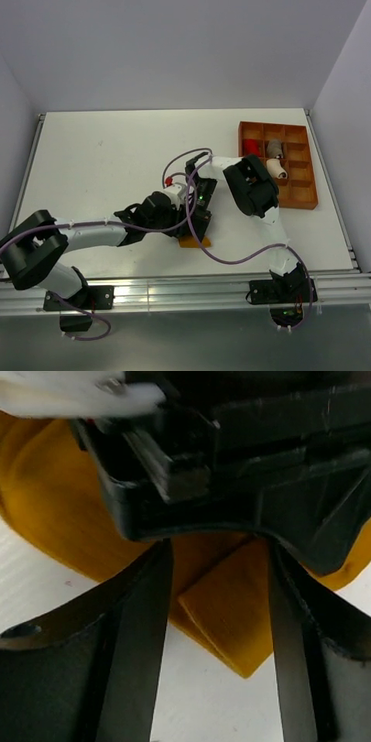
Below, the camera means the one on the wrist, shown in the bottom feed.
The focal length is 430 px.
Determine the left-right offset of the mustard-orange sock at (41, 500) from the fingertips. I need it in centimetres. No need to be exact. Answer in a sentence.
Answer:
I need to move sideways to line up with the mustard-orange sock at (41, 500), and the move is 7 centimetres left.
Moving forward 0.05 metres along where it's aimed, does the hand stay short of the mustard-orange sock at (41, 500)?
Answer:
no
